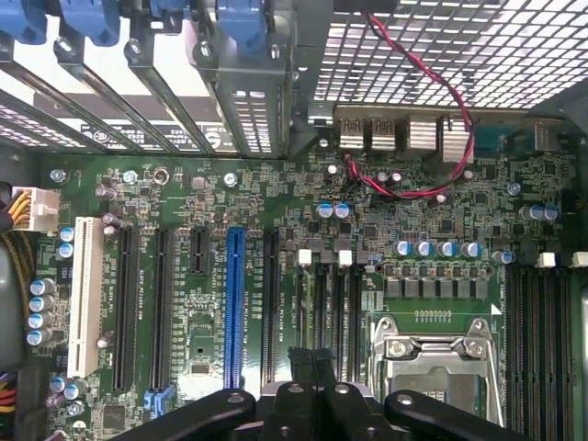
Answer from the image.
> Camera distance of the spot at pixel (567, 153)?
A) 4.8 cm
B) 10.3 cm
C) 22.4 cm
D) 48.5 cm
C)
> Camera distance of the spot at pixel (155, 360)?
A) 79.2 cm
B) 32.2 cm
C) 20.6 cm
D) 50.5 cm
C)
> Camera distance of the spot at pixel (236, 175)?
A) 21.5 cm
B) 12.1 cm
A)
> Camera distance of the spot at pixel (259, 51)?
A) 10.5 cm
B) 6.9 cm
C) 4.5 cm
A)
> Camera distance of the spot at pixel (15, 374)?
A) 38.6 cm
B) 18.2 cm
B)
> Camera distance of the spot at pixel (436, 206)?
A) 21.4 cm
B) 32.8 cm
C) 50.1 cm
A)
